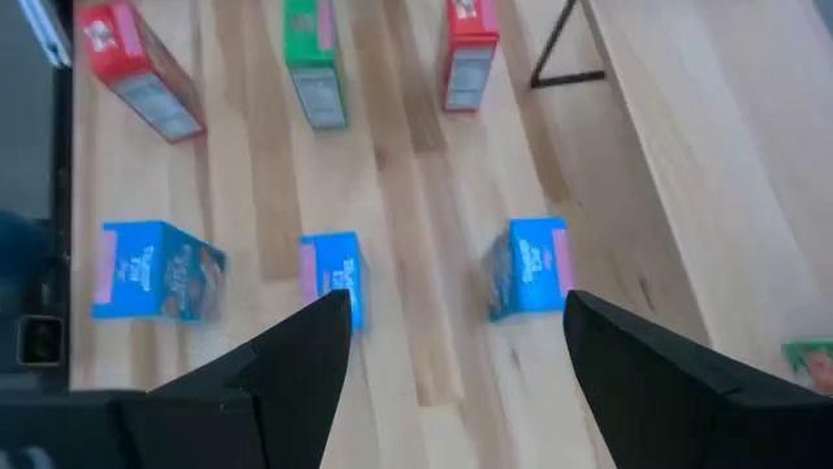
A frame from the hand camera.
fingertips to the red box at (473, 37) (inches; positive means right and down and forward) = [1, -4, 13]
the green cereal box at (808, 353) separation from fingertips (inches) = 12
